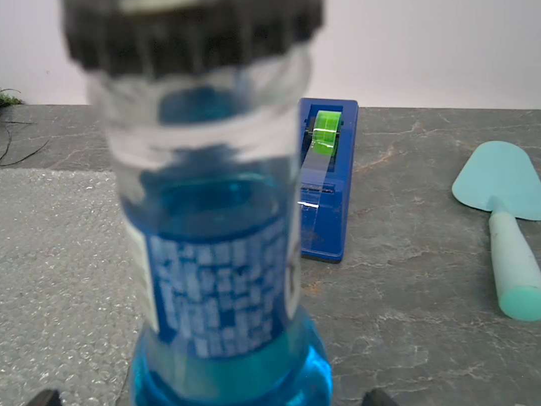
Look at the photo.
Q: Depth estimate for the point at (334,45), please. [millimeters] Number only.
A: 488
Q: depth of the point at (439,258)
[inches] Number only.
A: 11.8
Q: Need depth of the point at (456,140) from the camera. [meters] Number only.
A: 0.440
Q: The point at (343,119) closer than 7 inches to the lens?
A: No.
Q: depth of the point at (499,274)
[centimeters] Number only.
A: 26.0
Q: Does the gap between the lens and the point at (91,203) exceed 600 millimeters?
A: No.
